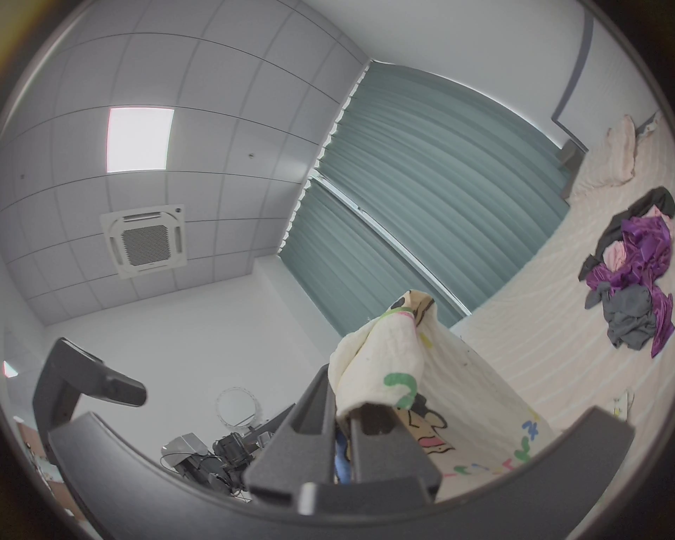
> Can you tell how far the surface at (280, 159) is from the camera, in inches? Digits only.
77.5
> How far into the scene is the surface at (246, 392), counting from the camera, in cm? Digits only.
181.2
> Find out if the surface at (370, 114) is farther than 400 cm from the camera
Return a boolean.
False
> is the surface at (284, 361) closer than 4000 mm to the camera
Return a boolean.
True
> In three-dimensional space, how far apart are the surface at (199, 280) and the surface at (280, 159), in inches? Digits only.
84.1
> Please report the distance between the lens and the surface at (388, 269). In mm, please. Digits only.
1979
